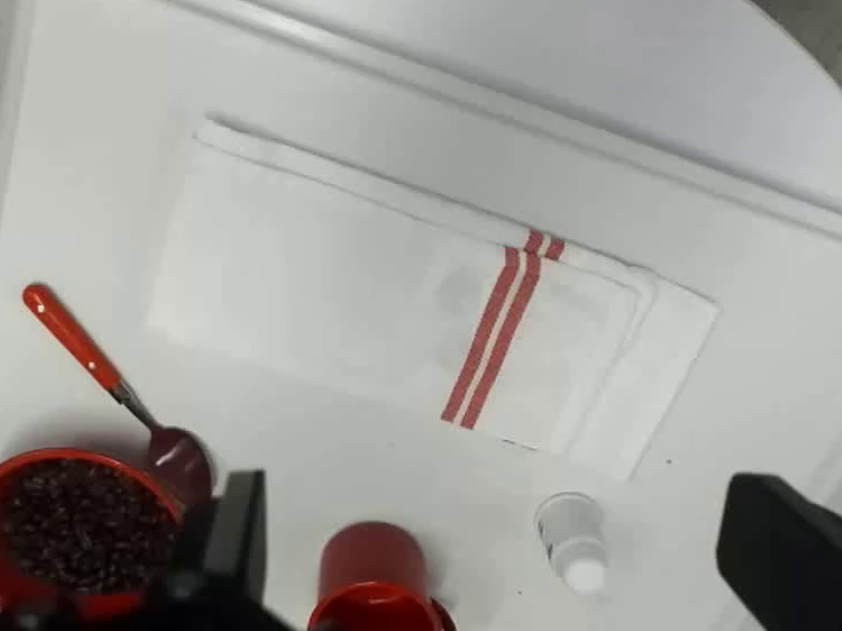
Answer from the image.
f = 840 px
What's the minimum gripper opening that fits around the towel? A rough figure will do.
0.15 meters
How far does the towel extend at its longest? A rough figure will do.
0.36 meters
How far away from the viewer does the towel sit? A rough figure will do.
0.55 meters
